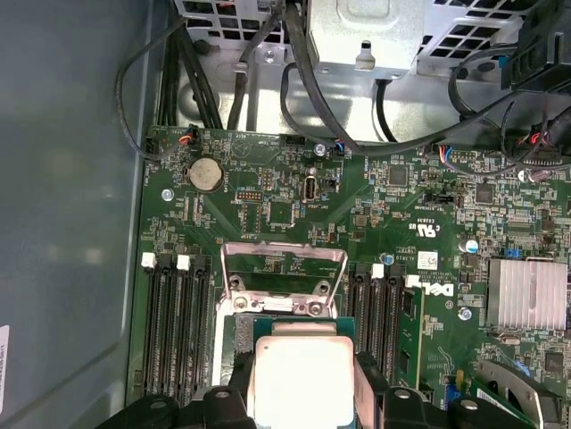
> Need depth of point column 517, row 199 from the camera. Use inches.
Around 9.1 in.
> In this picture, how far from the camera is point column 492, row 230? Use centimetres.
It's 22.9 cm away.
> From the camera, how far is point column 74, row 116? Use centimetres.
14.5 cm, roughly.
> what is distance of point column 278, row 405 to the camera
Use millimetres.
148 mm, roughly.
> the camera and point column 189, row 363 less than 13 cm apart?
no
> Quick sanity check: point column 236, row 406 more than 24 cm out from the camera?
no
